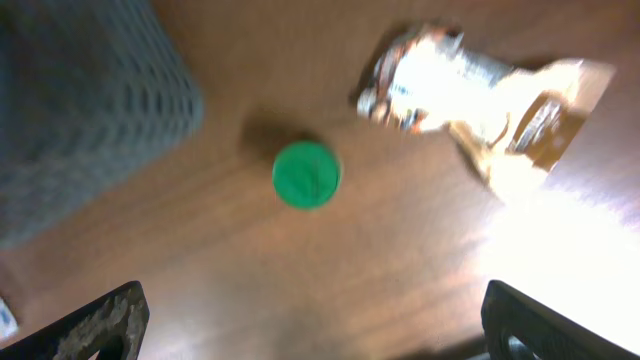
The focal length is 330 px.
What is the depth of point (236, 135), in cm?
40.4
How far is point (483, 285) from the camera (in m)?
0.390
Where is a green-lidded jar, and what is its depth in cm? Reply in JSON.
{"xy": [307, 174], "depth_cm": 31.3}
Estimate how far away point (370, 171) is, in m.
0.387
